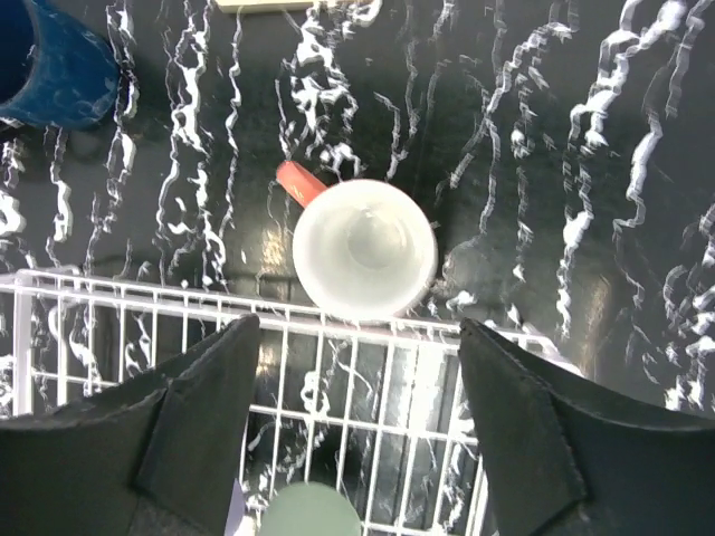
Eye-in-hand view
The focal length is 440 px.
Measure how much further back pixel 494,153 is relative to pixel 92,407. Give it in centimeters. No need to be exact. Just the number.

26

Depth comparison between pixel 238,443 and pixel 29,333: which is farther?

pixel 29,333

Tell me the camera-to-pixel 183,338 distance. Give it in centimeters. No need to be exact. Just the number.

38

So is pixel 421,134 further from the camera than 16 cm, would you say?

Yes.

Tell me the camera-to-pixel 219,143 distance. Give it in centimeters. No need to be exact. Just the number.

35

